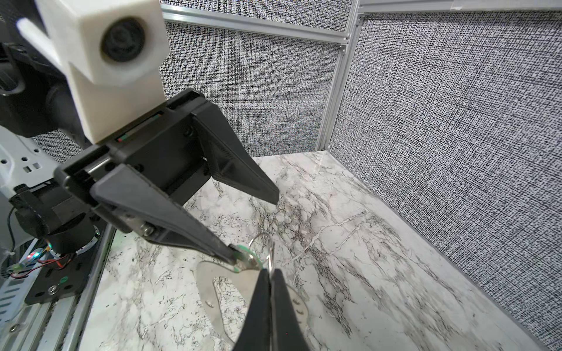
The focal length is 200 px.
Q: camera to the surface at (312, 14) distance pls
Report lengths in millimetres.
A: 632 millimetres
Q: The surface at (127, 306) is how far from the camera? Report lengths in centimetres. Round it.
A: 32 centimetres
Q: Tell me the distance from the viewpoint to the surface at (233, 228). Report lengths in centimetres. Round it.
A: 47 centimetres
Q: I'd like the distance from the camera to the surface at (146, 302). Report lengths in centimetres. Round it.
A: 33 centimetres
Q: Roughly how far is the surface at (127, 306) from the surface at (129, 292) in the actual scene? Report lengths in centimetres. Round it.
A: 2 centimetres
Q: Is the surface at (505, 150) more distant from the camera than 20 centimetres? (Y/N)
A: Y
